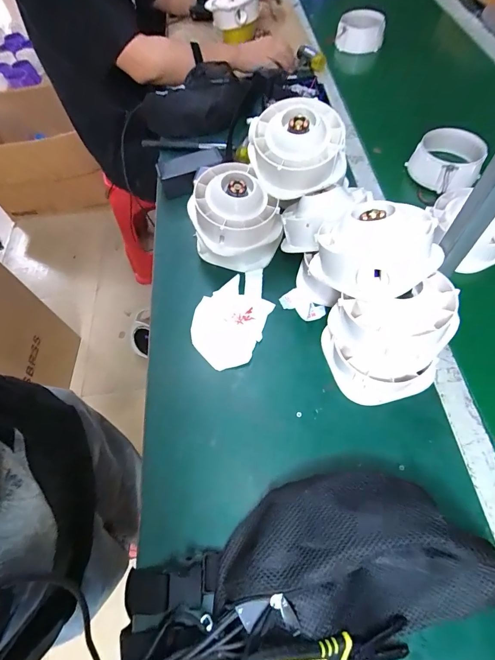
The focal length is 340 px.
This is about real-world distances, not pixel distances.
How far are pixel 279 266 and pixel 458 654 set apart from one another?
19.69 inches

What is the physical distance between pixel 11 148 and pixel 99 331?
79.3cm

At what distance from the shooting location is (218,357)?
1.647 feet

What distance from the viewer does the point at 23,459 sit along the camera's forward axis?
377 mm

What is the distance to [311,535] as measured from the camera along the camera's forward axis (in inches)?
13.14

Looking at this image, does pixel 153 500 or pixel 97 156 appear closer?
pixel 153 500

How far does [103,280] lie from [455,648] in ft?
5.651

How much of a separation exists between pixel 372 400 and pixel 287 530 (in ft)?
0.646

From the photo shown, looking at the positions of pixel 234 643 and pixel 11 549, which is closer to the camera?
pixel 11 549

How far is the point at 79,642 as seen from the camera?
0.984 metres

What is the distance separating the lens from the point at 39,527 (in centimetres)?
31.5

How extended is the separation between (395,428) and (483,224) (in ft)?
0.857

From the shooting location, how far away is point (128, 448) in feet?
2.535

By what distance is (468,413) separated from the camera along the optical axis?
1.432 feet

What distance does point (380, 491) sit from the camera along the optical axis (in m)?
0.348

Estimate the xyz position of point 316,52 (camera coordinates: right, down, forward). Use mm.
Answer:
(166, -664, 826)

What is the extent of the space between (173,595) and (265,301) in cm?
38.4

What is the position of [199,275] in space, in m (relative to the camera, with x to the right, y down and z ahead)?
(-0.081, -0.093, 0.589)

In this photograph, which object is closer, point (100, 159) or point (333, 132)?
point (333, 132)

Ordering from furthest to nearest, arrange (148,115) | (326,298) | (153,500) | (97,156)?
(97,156), (148,115), (326,298), (153,500)

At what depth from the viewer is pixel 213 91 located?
737 millimetres

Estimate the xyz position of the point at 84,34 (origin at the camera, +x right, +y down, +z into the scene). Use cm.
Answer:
(-35.5, -64.4, 75.5)

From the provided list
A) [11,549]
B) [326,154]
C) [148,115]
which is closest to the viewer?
[11,549]
